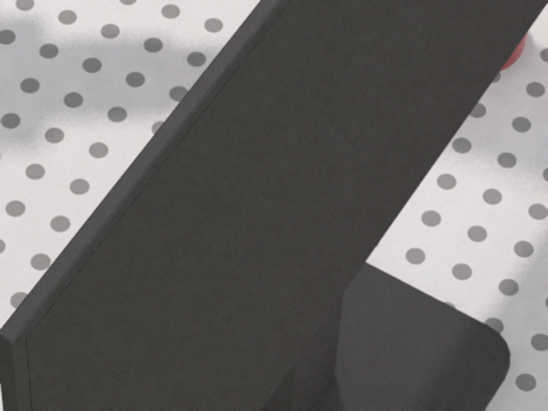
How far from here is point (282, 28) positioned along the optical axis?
1140 millimetres

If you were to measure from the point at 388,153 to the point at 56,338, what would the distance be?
393 millimetres

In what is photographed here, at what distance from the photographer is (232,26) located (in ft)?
5.758

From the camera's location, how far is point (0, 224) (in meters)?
1.656

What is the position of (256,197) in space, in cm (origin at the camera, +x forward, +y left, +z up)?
(122.6, 0.8, 0.4)

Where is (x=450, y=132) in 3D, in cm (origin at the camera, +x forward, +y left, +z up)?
(152.6, -10.5, 4.3)

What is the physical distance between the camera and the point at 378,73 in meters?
1.320

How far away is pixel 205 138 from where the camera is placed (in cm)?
111.4

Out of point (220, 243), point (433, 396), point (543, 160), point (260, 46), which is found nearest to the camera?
point (260, 46)

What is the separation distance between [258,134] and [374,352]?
0.442 m

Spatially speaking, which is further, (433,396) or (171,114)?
(433,396)

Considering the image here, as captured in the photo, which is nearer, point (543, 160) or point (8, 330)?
point (8, 330)

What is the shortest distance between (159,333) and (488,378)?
0.448 metres

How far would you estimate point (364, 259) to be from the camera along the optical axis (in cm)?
148.1

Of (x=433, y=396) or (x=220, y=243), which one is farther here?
(x=433, y=396)

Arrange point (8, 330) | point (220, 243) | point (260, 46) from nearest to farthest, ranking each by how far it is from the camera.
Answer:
point (8, 330) < point (260, 46) < point (220, 243)

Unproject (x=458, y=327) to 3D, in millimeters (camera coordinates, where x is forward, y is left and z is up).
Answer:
(1613, -116, -77)

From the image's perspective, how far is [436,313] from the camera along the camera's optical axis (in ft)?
5.309

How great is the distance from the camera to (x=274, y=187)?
1.246 m

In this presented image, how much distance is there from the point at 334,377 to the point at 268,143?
41.2cm

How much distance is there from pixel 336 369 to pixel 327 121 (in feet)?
1.143

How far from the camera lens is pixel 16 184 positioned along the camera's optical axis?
167.4cm

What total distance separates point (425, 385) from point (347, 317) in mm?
68
